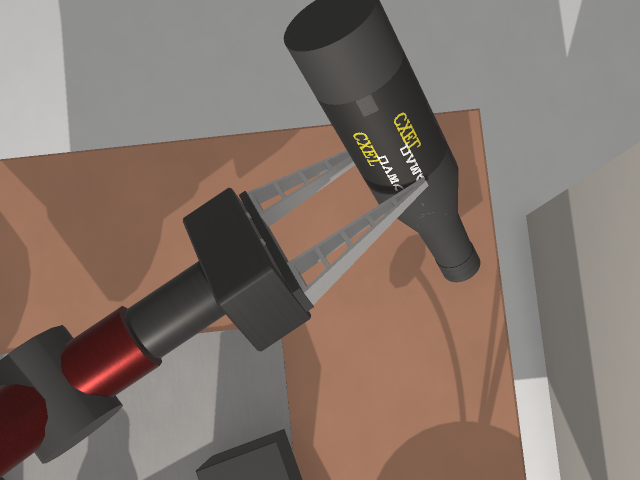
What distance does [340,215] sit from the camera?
0.65 metres

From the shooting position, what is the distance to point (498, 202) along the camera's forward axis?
1497mm

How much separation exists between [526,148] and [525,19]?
0.25 metres

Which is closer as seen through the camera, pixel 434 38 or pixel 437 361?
pixel 437 361

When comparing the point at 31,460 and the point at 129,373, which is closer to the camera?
the point at 129,373

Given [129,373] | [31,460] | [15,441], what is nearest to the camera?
[15,441]

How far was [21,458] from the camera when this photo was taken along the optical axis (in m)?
0.50

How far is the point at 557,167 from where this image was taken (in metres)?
1.50

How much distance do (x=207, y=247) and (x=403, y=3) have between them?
1143 millimetres

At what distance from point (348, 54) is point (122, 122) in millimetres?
1163

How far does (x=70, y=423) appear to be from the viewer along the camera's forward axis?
0.51 metres

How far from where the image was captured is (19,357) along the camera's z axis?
0.51 metres

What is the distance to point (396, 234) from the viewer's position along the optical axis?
646 millimetres

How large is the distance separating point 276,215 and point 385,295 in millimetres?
128

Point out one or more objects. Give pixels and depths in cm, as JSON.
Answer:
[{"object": "bottle", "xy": [383, 119], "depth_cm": 48.1}]

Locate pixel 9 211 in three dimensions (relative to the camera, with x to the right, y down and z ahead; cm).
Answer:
(-25.3, -2.3, 65.8)

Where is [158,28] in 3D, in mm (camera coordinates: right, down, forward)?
(-312, -408, 1557)

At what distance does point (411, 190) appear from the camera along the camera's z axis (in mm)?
510
